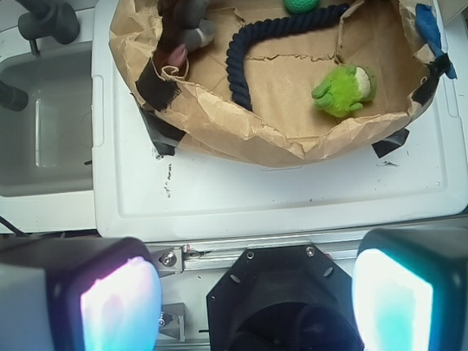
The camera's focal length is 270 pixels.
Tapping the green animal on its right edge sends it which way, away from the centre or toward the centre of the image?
toward the centre
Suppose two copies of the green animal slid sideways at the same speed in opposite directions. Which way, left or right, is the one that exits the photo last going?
left
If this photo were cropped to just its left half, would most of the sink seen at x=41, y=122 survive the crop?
yes
